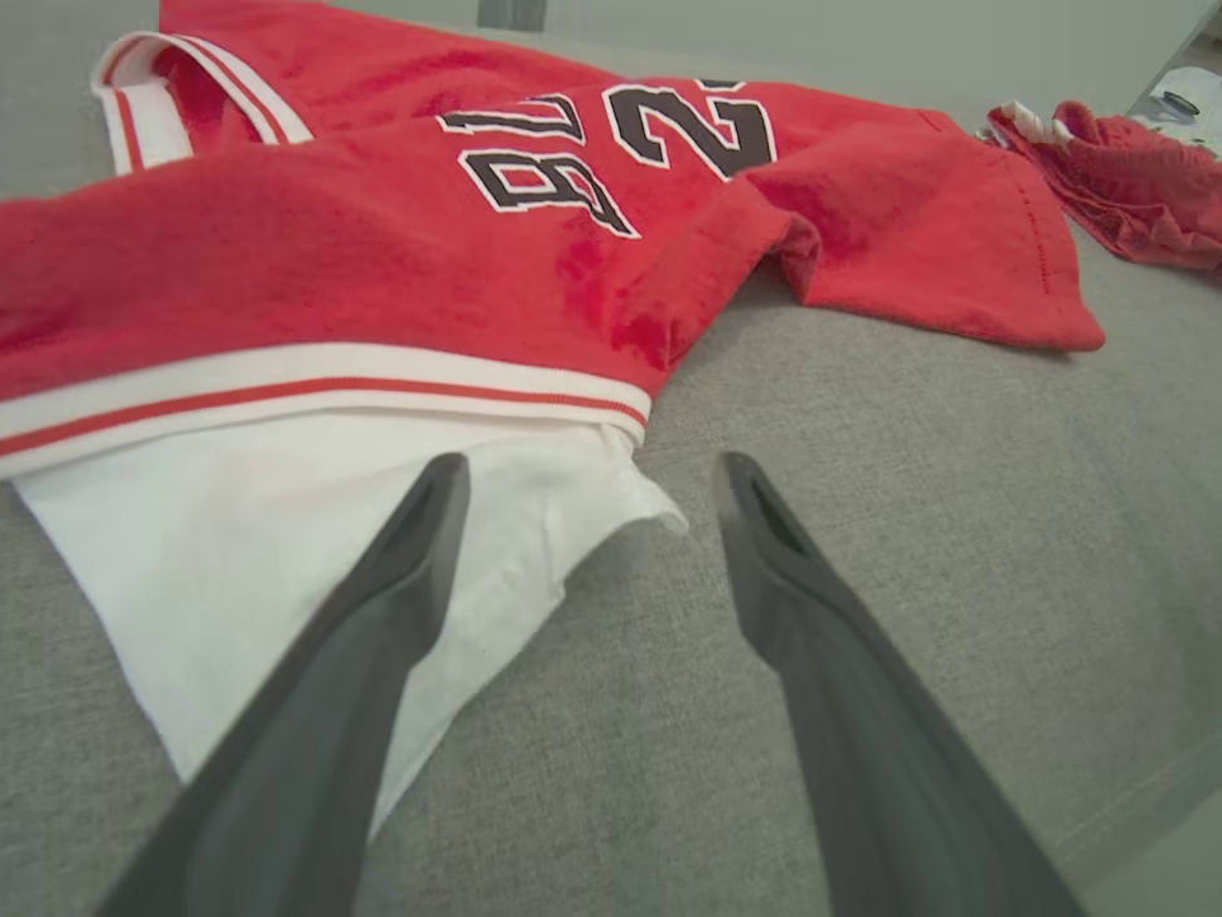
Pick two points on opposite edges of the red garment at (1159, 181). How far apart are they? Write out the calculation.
Physical size ≈ 6.6 cm
Endpoints: (1131, 259), (1175, 140)
Size in the image = √((1175 − 1131)² + (259 − 140)²) = 127 px
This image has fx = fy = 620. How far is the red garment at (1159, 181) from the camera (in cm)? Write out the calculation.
Distance from the camera = focal length × physical size ÷ size in the image = 620 × 6.6 ÷ 127 = 32.2 cm
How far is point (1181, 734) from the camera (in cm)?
19.4
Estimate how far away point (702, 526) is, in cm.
17.6
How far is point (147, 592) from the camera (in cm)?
12.9
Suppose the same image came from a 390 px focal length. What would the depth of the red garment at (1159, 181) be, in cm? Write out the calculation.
Distance from the camera = focal length × physical size ÷ size in the image = 390 × 6.6 ÷ 127 = 20.3 cm
